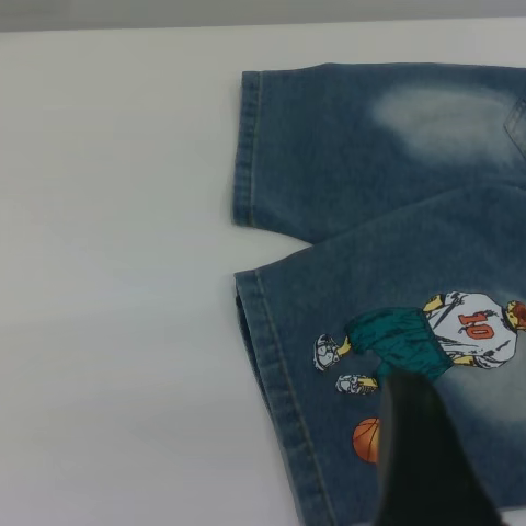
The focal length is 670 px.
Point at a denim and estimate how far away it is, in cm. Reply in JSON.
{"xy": [442, 186], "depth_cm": 56.2}
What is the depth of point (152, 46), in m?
0.671
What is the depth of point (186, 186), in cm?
56.7
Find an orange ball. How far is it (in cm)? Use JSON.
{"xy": [366, 435], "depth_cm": 44.1}
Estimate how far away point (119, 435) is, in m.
0.440
